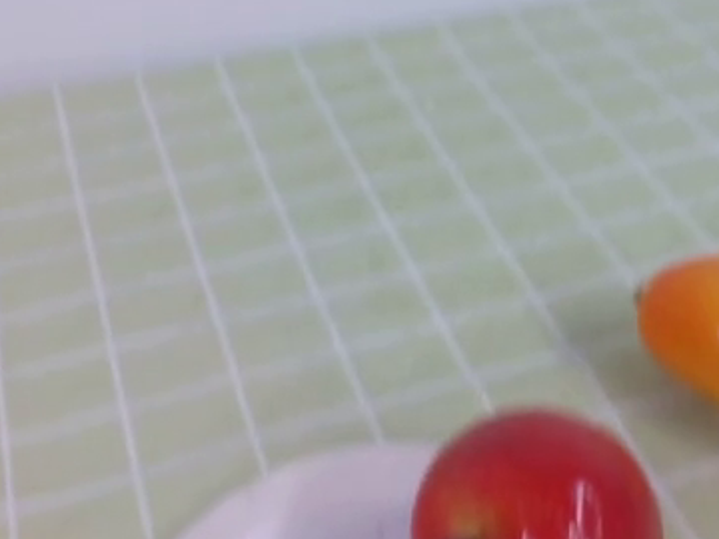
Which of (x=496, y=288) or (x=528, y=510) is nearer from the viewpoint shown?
(x=528, y=510)

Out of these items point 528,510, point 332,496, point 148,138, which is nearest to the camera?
point 528,510

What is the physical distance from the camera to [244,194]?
63.2cm

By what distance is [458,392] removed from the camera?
0.51 metres

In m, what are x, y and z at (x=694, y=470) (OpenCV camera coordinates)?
(0.131, 0.079, 0.468)

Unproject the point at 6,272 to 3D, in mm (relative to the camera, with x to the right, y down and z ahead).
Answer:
(-169, 1, 600)

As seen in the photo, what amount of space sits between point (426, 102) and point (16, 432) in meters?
0.29

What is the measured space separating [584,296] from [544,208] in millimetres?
69

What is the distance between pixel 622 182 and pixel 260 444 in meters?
0.24

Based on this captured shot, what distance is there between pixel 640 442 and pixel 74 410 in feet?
0.78

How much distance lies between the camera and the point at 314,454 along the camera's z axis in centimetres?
49.3

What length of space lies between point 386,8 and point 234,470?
1.196 ft

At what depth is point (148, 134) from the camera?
0.68 m

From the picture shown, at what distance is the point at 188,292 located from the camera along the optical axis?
576mm

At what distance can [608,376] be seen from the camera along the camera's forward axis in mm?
511

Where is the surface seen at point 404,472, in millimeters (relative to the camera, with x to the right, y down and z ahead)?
(17, 78, 468)

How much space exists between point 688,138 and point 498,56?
136 mm

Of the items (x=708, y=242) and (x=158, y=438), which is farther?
(x=708, y=242)

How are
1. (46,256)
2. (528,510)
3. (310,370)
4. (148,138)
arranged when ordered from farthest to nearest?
1. (148,138)
2. (46,256)
3. (310,370)
4. (528,510)

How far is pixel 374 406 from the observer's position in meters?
0.51

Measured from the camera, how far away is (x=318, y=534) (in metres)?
0.46

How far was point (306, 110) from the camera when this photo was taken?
2.265ft

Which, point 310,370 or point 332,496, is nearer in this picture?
point 332,496
